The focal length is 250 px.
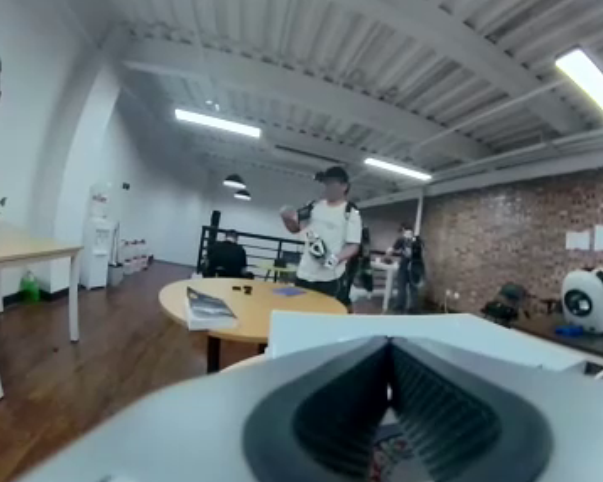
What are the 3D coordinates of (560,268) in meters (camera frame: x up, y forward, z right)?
(-0.421, 1.953, 2.911)

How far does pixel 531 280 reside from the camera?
2.334 meters

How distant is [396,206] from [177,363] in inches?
184.39

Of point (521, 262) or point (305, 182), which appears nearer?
point (521, 262)

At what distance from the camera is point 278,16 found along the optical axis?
5.894 feet

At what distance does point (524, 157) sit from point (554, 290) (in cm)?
180.8

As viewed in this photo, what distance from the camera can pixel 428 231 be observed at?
4.658 metres

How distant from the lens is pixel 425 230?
4794 millimetres

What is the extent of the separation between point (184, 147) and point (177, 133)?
31.6cm

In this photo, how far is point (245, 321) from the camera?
1.088 m

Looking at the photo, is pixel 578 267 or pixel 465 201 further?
pixel 465 201

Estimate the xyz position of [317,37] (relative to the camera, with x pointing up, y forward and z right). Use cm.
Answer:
(186.3, 197.2, 3.2)

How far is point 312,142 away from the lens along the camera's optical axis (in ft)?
14.652

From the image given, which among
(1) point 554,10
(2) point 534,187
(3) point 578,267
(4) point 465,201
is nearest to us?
(1) point 554,10

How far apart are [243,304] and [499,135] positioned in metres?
3.752

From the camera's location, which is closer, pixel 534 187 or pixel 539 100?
pixel 539 100

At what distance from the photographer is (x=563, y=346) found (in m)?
0.758

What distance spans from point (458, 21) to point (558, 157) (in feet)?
7.548

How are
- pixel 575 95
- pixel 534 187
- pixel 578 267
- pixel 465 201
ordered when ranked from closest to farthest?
pixel 575 95 → pixel 578 267 → pixel 534 187 → pixel 465 201

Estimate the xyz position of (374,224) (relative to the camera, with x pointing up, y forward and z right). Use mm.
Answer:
(356, 5599, 1640)

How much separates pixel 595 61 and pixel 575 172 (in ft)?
6.575

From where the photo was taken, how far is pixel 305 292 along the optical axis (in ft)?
5.560

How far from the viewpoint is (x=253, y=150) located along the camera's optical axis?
5.005 meters
